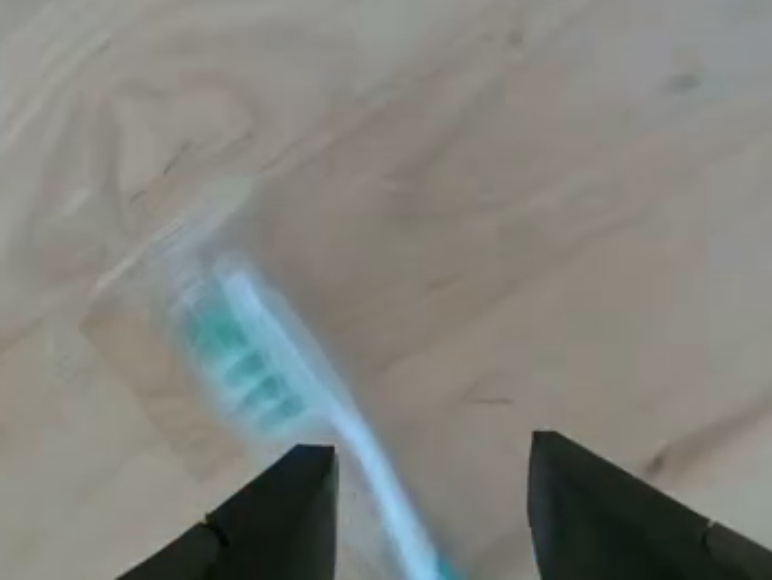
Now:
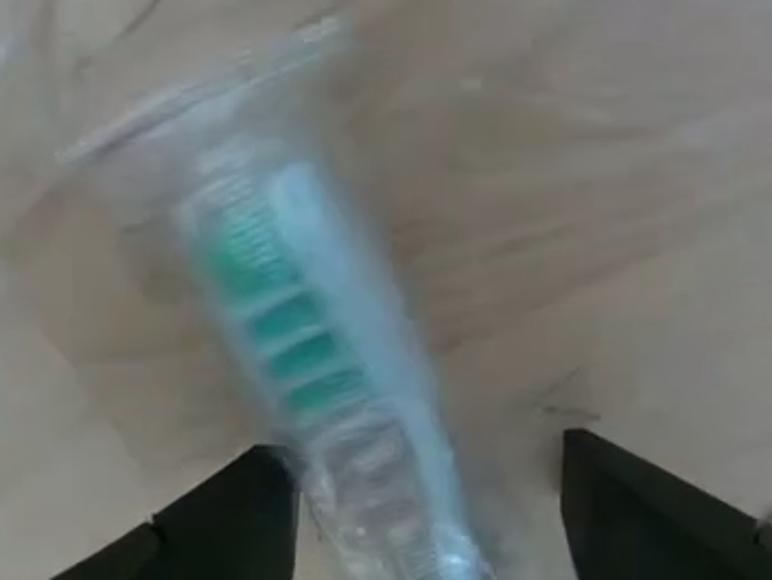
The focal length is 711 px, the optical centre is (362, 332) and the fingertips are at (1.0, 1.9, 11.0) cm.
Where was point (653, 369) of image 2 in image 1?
[545, 363]
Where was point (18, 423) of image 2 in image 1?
[100, 447]
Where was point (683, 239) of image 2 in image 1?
[550, 271]
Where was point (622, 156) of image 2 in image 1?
[497, 221]
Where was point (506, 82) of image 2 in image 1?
[413, 182]
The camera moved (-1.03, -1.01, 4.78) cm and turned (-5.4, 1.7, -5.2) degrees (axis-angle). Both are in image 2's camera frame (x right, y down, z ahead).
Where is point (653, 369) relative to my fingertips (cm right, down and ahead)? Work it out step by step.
Match in image 1: (545, 363)
Lens distortion: small
With the camera's turn undone = (545, 363) rotated by (5.4, -1.7, 5.2) degrees = (522, 311)
Shift in x = 522 - 653 = -131 px
Pixels from centre = 522 - 362 = 160 px
Depth = (focal length · move right - pixels from centre · move ahead) / shift = (711 · (-1.03) - 160 · 4.78) / (-131) = (-732.33 - 764.8) / (-131) = -1497.13 / (-131) = 11.4 cm
Right of the camera = (x - centre x) · depth / focal length = (653 - 362) · 11.4 / 711 = 4.7 cm
Down from the camera = (y - centre y) · depth / focal length = (369 - 332) · 11.4 / 711 = 0.6 cm
Offset = (right, down, depth) - fingertips = (4.7, 0.6, 11.4) - (1.0, 1.9, 11.0) = (3.7, -1.3, 0.4) cm
Is that point where the fingertips would close? maybe
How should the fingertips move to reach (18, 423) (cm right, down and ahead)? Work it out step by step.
Match in image 1: (100, 447)
Lens distortion: small
With the camera's turn undone = (100, 447) rotated by (5.4, -1.7, 5.2) degrees = (72, 355)
Shift in y = 355 - 423 = -68 px
Pixels from centre = 355 - 332 = 23 px
Depth = (focal length · move down - pixels from centre · move ahead) / shift = (711 · (-1.01) - 23 · 4.78) / (-68) = (-718.11 - 109.94) / (-68) = -828.05 / (-68) = 12.2 cm
Right of the camera = (x - centre x) · depth / focal length = (18 - 362) · 12.2 / 711 = -5.9 cm
Down from the camera = (y - centre y) · depth / focal length = (423 - 332) · 12.2 / 711 = 1.6 cm
Offset = (right, down, depth) - fingertips = (-5.9, 1.6, 12.2) - (1.0, 1.9, 11.0) = (-6.9, -0.3, 1.2) cm
Is that point where the fingertips would close? no
